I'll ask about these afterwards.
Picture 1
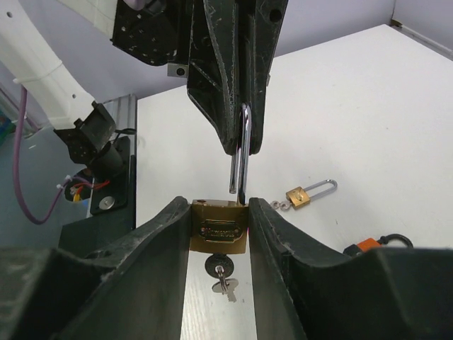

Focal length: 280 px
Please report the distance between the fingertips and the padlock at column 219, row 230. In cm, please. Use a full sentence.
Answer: The padlock at column 219, row 230 is located 1.6 cm from the end effector's fingertips.
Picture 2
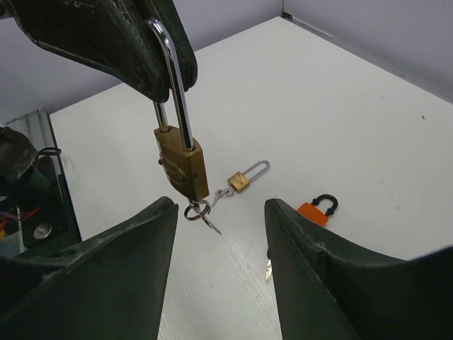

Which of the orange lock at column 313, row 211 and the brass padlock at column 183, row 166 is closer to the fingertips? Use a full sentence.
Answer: Considering the brass padlock at column 183, row 166 and the orange lock at column 313, row 211, the one nearest the gripper tips turns out to be the brass padlock.
